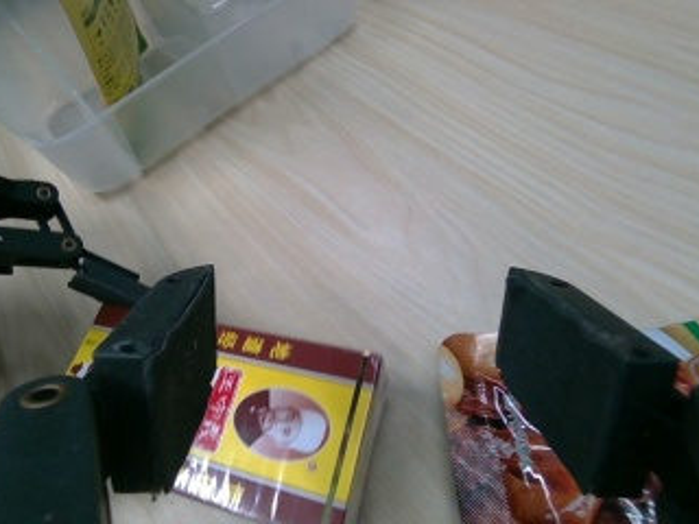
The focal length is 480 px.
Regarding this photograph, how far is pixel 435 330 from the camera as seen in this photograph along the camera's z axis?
0.645 ft

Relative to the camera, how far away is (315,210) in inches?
9.55

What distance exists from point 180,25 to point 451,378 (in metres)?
0.34

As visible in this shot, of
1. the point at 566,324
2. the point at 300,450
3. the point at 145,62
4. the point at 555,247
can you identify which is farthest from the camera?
the point at 145,62

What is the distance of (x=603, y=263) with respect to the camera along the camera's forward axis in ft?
0.66

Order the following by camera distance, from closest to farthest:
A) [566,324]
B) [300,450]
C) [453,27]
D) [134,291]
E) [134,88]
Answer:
[566,324], [300,450], [134,291], [134,88], [453,27]

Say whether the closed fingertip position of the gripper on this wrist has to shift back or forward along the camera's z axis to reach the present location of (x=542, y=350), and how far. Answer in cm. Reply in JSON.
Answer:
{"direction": "back", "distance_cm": 2.3}

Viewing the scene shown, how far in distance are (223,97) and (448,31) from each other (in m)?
0.15

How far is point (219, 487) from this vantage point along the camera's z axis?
0.15 m

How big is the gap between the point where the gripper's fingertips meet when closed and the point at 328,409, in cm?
6.3

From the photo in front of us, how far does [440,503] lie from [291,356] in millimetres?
70

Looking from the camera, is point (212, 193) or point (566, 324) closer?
point (566, 324)

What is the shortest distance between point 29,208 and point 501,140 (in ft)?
0.71

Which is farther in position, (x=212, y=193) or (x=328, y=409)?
(x=212, y=193)

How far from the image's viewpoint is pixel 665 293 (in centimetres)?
19.0

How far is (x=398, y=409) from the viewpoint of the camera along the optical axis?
0.18m

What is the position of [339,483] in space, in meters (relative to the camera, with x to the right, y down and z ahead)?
(-0.003, 0.069, 0.147)

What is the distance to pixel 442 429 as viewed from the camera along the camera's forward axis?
17.5 centimetres

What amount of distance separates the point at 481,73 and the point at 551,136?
0.06 metres

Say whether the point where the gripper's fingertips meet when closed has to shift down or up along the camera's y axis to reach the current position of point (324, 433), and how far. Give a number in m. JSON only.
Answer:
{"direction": "down", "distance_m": 0.050}

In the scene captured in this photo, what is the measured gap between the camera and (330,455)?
0.15 metres

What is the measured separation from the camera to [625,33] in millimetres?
276

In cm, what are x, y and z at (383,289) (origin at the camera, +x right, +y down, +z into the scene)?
(1.4, 1.2, 21.1)

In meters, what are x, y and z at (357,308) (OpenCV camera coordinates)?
(0.003, 0.020, 0.208)

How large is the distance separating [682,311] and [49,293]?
0.29 meters

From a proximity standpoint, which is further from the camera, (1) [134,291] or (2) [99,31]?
(2) [99,31]

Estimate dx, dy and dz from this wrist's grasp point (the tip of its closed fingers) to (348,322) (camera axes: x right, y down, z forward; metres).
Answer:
(-0.001, 0.019, 0.093)
